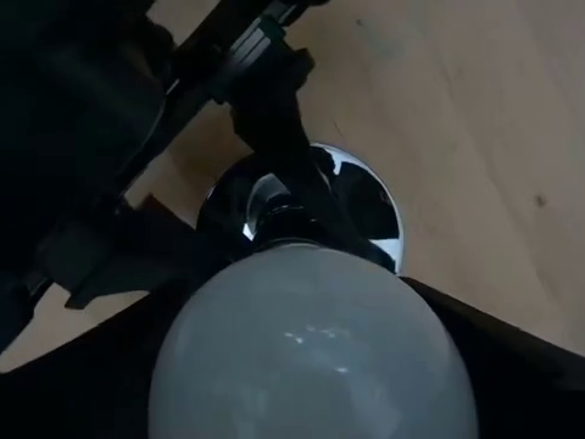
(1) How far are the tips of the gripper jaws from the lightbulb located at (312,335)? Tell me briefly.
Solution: 4.8cm.
